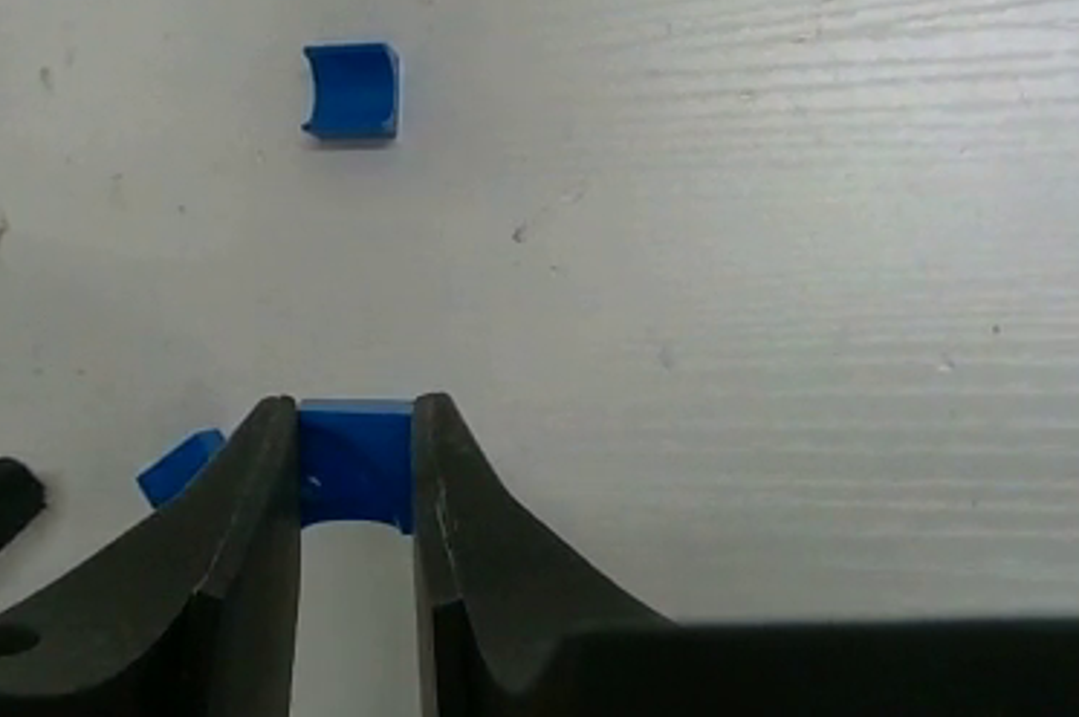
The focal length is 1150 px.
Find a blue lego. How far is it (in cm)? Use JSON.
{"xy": [357, 76], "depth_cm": 21.2}
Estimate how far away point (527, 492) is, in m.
0.204
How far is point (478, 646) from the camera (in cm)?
7.2
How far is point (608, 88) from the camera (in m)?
0.203
